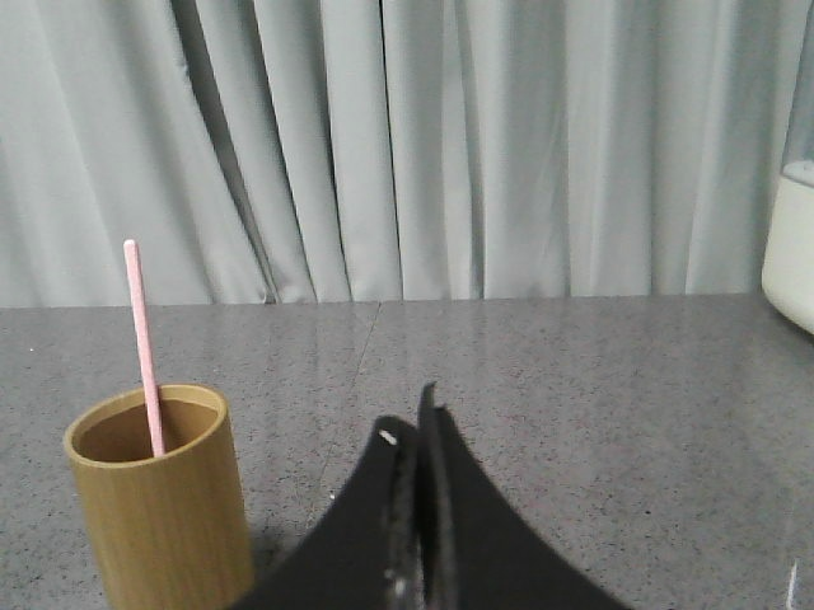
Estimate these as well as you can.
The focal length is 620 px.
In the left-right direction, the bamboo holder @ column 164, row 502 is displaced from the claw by 0.121 metres left.
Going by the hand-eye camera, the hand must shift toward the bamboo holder down.
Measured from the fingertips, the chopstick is 0.291 metres away.
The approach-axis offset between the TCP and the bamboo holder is 0.154 metres.
